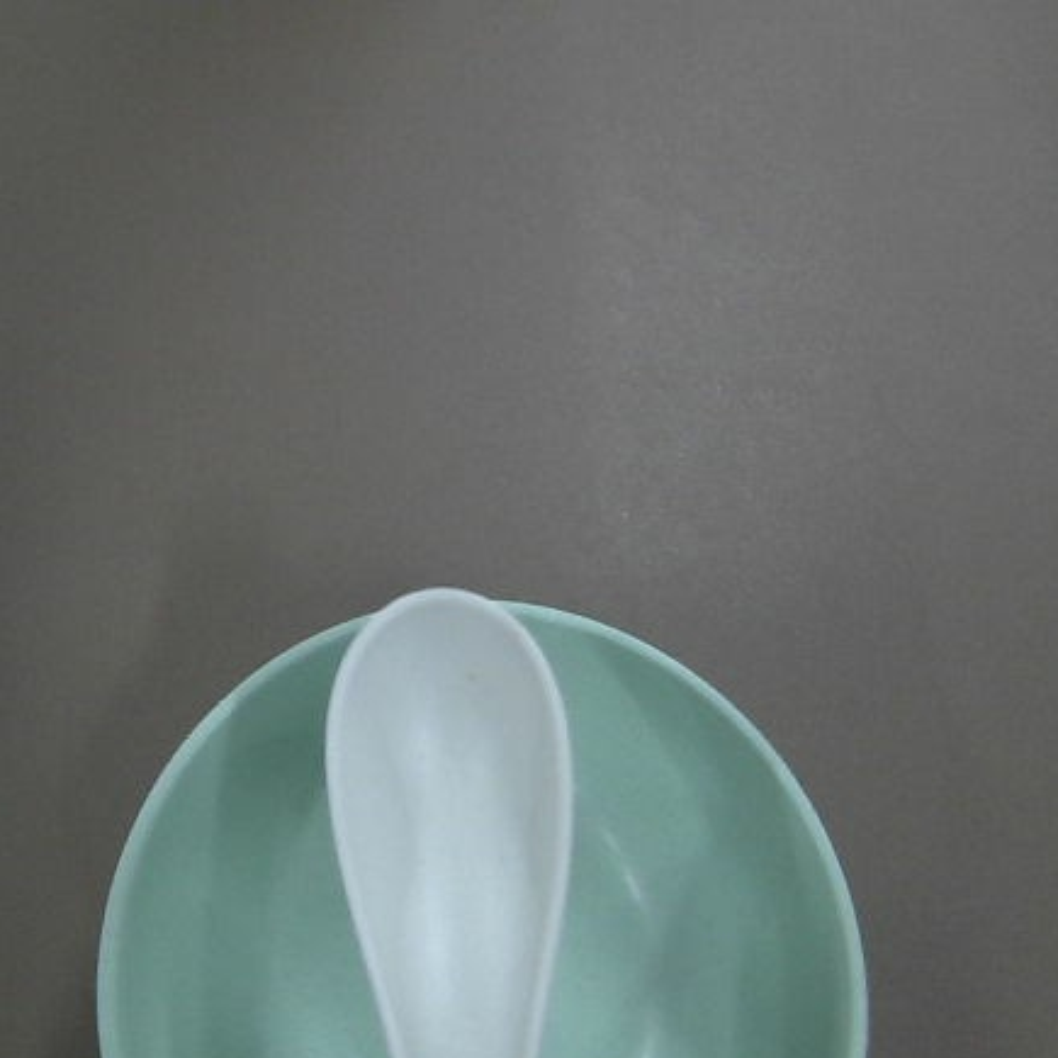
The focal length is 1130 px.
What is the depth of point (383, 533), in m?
0.289
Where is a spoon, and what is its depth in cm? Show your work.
Position in the image: (448, 743)
Edge pixels: (344, 878), (565, 878)
Size in pixels = 565 − 344 = 221 px
True size ≈ 3.4 cm
Depth = focal length × true size ÷ size in pixels = 1130 × 3.4 ÷ 221 = 17.4 cm
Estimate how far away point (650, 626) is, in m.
0.283
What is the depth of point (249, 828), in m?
0.229
